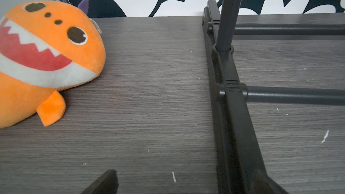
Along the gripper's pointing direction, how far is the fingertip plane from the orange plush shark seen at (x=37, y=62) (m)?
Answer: 0.104
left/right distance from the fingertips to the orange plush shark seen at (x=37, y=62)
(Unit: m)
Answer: 0.170 to the left
